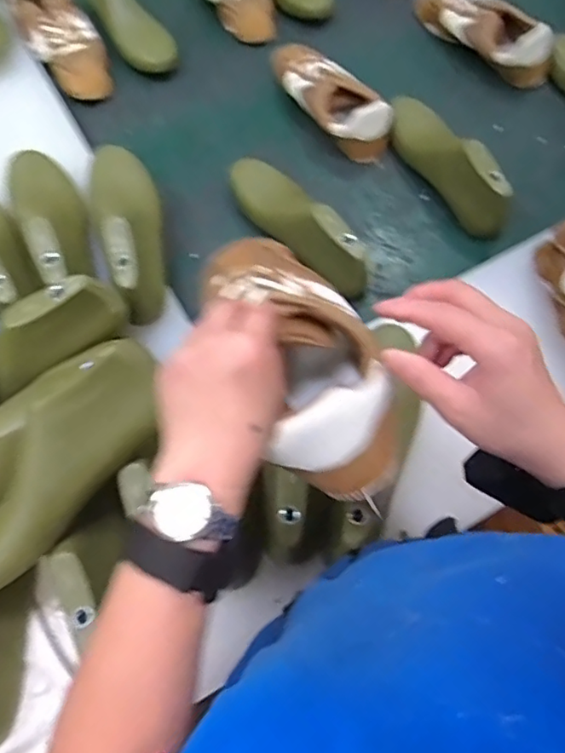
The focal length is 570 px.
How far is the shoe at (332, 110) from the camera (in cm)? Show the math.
Opposite edges: (278, 47), (384, 152)
Real size across the line of sight ≈ 21.7 cm
Size in pixels = √((384 - 278)² + (152 - 47)²) = 149 px
Depth = focal length × real size / size in pixels = 570 × 21.7 / 149 = 83.0 cm
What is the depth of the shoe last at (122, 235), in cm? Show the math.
Opposite edges: (103, 145), (157, 319)
Real size across the line of sight ≈ 21.2 cm
Size in pixels = √((157 - 103)² + (319 - 145)²) = 182 px
Depth = focal length × real size / size in pixels = 570 × 21.2 / 182 = 66.4 cm
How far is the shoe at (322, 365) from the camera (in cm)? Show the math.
Opposite edges: (255, 238), (362, 499)
Real size across the line of sight ≈ 19.5 cm
Size in pixels = √((362 - 255)² + (499 - 238)²) = 282 px
Depth = focal length × real size / size in pixels = 570 × 19.5 / 282 = 39.4 cm
